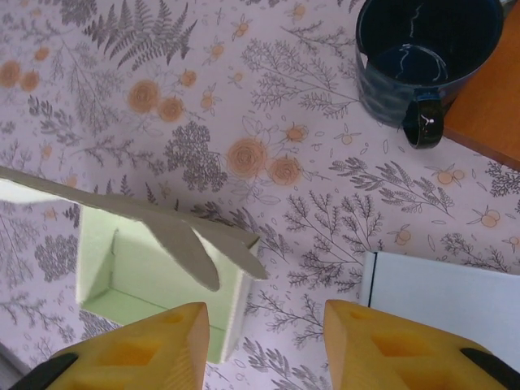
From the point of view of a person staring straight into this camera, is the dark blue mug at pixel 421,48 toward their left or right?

Left

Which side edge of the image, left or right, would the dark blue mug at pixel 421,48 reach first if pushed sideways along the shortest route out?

Right

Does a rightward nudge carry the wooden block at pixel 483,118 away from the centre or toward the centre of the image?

Away from the centre

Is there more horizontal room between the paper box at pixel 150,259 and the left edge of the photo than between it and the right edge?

No

